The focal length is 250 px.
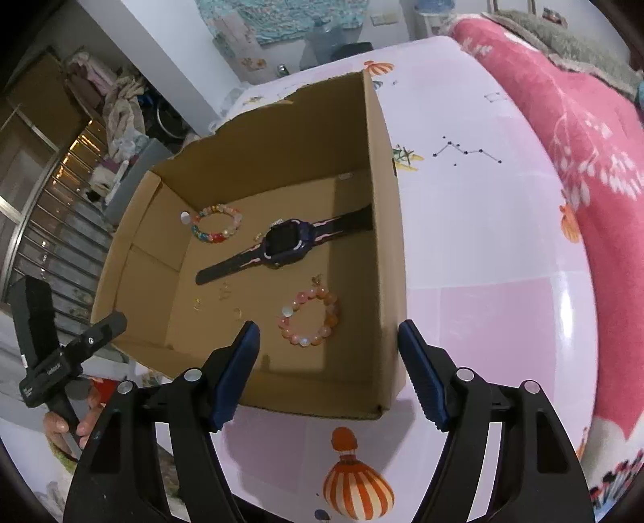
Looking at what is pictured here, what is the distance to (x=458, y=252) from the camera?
179 millimetres

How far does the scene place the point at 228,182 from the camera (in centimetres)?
27.0

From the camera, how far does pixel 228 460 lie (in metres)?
0.174

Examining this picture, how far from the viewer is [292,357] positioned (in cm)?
19.4

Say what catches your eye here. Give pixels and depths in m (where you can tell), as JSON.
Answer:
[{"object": "multicoloured bead bracelet", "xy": [217, 227]}, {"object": "pink table", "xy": [483, 258], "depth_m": 0.167}, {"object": "dark wristwatch", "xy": [282, 241], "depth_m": 0.227}, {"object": "pink bead bracelet", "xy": [312, 320]}, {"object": "pink blanket", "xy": [564, 121]}, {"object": "open cardboard box", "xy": [387, 225]}]

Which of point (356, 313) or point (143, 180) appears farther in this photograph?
point (143, 180)

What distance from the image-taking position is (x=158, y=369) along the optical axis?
141 mm

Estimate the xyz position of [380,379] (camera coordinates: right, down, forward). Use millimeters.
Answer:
(20, 46, 90)

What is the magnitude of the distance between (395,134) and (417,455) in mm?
320

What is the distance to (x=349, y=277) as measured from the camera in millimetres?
204

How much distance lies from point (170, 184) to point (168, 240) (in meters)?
0.076

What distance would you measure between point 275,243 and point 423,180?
6.12 inches

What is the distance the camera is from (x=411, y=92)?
0.917 feet

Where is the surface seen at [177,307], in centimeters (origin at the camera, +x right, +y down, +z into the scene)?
(-19.4, 5.5, 27.0)

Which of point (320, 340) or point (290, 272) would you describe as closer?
point (320, 340)

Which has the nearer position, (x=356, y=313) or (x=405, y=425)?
(x=405, y=425)

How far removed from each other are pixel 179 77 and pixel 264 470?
181.6cm

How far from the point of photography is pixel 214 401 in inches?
2.54
